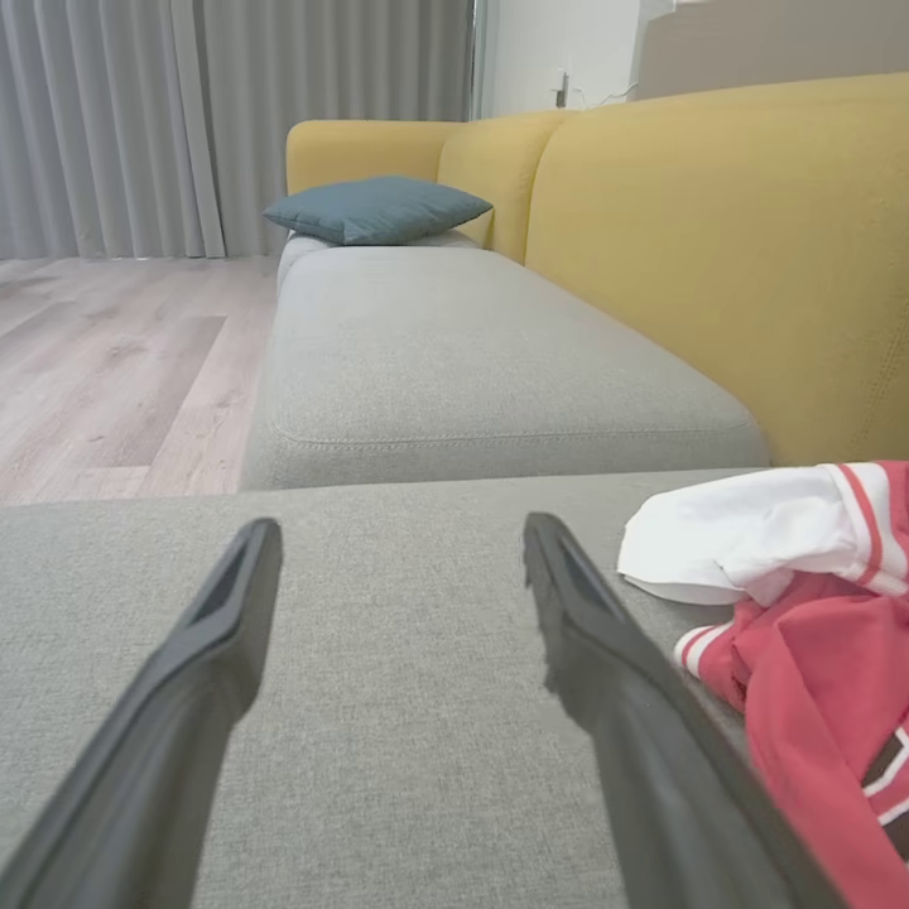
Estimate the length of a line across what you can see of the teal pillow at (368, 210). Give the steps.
Real span: about 63.9 cm
Opposite edges: (267, 210), (489, 210)
Apparent span = 489 - 267 = 222 px
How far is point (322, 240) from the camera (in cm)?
169.6
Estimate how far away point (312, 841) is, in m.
0.207
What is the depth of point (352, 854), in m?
0.203
